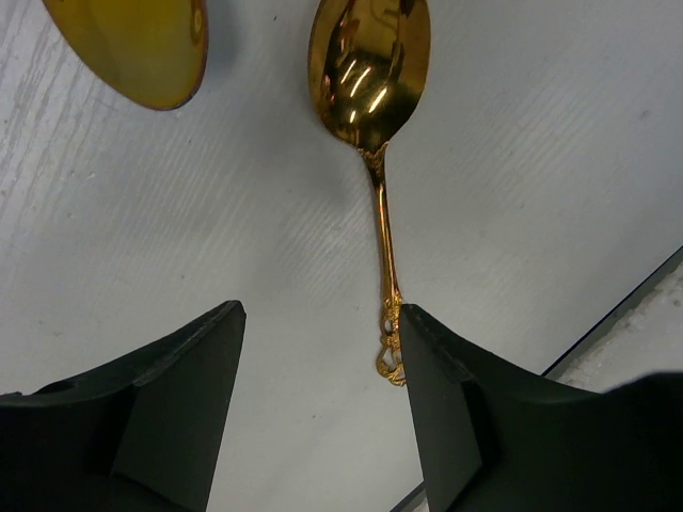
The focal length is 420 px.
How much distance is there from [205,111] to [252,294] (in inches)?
3.21

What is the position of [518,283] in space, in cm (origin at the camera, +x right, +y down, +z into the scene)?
(9.7, 1.1, 22.4)

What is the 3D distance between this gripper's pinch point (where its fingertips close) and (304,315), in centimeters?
5.5

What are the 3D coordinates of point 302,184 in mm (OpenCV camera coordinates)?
(-14, -32, 167)

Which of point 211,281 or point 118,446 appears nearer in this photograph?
point 118,446

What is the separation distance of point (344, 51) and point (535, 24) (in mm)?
80

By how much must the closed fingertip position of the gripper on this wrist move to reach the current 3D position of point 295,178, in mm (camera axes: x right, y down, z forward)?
(-11, -50, 16)

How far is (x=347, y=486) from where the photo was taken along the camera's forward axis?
29.5 centimetres

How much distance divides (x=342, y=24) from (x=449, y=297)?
142 millimetres

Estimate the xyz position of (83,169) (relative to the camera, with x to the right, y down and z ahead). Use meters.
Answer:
(-0.090, -0.033, 0.146)

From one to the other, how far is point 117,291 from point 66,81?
0.08m

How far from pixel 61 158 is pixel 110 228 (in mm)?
30

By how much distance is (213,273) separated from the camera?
0.591 feet

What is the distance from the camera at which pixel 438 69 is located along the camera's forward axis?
0.15 metres

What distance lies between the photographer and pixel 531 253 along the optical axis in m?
0.21

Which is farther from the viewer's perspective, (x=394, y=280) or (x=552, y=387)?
(x=394, y=280)

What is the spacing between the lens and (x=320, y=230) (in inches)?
7.10

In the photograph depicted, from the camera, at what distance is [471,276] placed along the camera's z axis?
0.702 ft

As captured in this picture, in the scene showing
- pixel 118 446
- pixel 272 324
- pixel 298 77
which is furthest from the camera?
pixel 272 324

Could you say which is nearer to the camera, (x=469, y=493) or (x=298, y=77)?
(x=469, y=493)

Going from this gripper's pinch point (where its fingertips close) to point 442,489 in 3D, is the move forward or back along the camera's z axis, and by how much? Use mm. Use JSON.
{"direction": "back", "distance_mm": 55}

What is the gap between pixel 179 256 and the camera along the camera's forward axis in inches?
6.79

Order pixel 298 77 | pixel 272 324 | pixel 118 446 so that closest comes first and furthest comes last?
pixel 118 446 → pixel 298 77 → pixel 272 324

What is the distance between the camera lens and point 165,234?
0.545ft

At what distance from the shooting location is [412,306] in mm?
143

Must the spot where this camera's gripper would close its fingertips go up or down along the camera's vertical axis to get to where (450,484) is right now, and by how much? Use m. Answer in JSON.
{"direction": "down", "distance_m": 0.030}

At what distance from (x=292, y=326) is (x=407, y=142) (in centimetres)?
10.2
